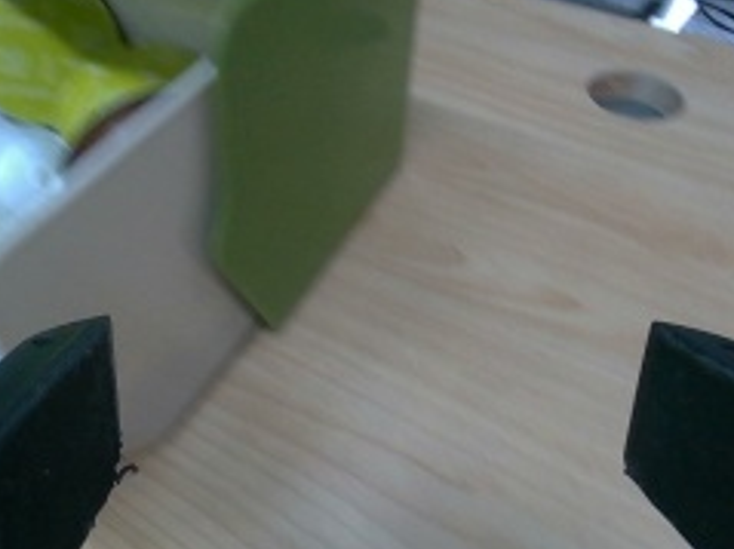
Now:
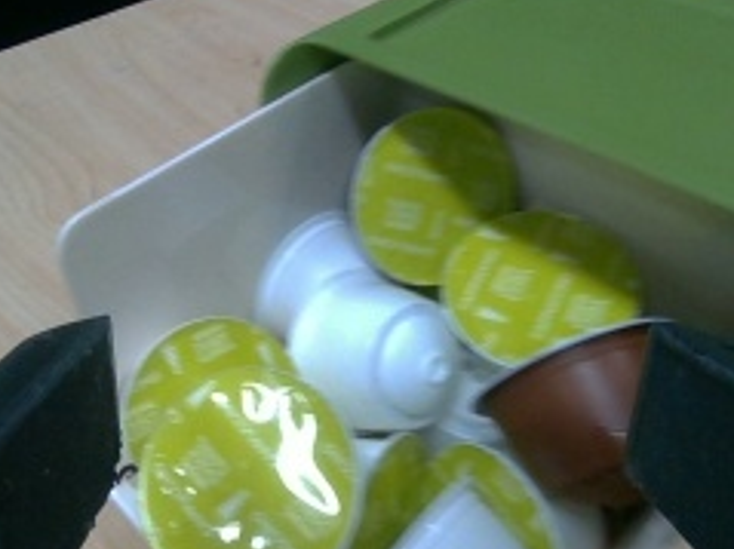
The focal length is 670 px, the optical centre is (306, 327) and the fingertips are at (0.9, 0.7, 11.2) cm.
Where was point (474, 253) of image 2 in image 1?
[82, 86]
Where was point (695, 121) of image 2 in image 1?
out of view
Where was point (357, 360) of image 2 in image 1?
out of view
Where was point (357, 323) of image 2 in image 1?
out of view
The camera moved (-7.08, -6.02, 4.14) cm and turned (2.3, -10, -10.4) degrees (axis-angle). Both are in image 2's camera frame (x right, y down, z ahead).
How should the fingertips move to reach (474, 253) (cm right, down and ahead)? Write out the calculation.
Match in image 1: (82, 86)
Lens distortion: small
With the camera's turn undone = (82, 86) rotated by (-2.3, 10, 10.4) degrees = (249, 100)
Parallax in x = 249 - 474 = -225 px
Pixels from centre = 249 - 306 = -57 px
Depth = (focal length * move right - pixels from centre * move ahead) / parallax = (670 * (-7.08) - (-57) * 4.14) / (-225) = (-4743.6 - (-235.98)) / (-225) = -4507.62 / (-225) = 20.0 cm
Right of the camera = (x - centre x) * depth / focal length = (474 - 306) * 20.0 / 670 = 5.0 cm
Down from the camera = (y - centre y) * depth / focal length = (253 - 327) * 20.0 / 670 = -2.2 cm
Offset = (right, down, depth) - fingertips = (5.0, -2.2, 20.0) - (0.9, 0.7, 11.2) = (4.1, -2.9, 8.8) cm
Between the fingers? no
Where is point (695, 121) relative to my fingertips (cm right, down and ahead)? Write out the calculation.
Match in image 1: out of view, so can't triangulate
Depth: about 15.5 cm
Right of the camera = (x - centre x) * depth / focal length = (695 - 306) * 15.5 / 670 = 9.0 cm
Down from the camera = (y - centre y) * depth / focal length = (121 - 327) * 15.5 / 670 = -4.8 cm
Offset = (right, down, depth) - fingertips = (9.0, -4.8, 15.5) - (0.9, 0.7, 11.2) = (8.1, -5.5, 4.3) cm
Between the fingers? no
